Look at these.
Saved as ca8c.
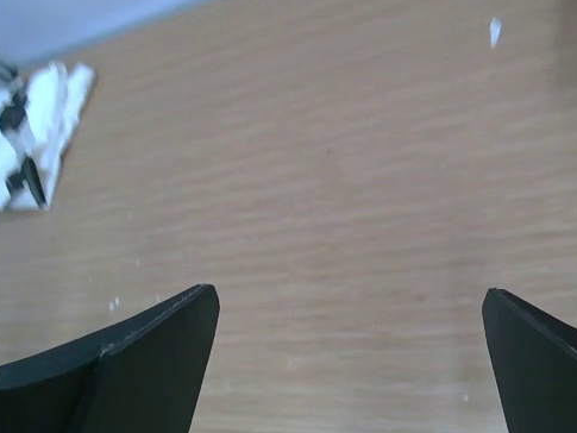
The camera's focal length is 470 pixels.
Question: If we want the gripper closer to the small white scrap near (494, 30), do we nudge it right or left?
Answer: right

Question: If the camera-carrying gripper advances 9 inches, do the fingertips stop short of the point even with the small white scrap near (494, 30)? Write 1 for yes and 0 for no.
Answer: 1

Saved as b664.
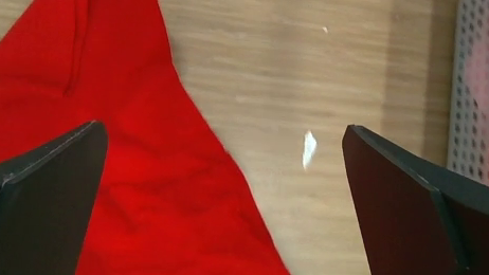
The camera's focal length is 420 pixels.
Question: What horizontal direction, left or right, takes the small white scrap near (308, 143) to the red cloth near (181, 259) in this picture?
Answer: left

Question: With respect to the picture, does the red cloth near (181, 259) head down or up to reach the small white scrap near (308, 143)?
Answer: up

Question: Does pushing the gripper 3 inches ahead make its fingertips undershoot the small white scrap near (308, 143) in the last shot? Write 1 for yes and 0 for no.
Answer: 1

